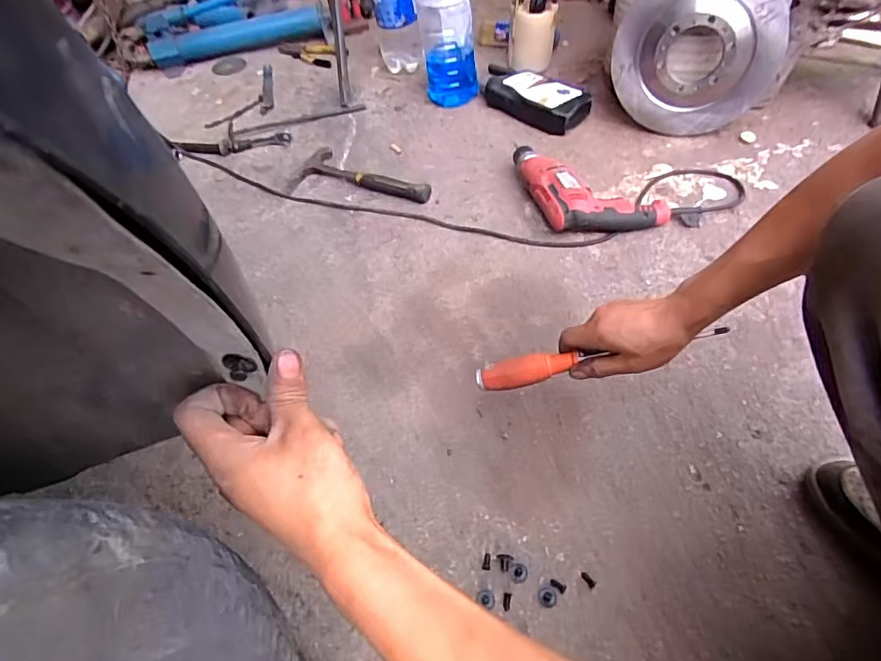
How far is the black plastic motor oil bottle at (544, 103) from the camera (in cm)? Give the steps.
Edges: (487, 79), (585, 119)
Physical span ≈ 21.9 cm
Apparent span = √((585 − 487)² + (119 − 79)²) = 106 px
Focal length ≈ 530 px
Depth = focal length × physical span / apparent span = 530 × 21.9 / 106 = 109.5 cm
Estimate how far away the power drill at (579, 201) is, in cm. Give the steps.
Edges: (513, 158), (669, 221)
Physical span ≈ 29.0 cm
Apparent span = √((669 − 513)² + (221 − 158)²) = 168 px
Depth = focal length × physical span / apparent span = 530 × 29.0 / 168 = 91.5 cm
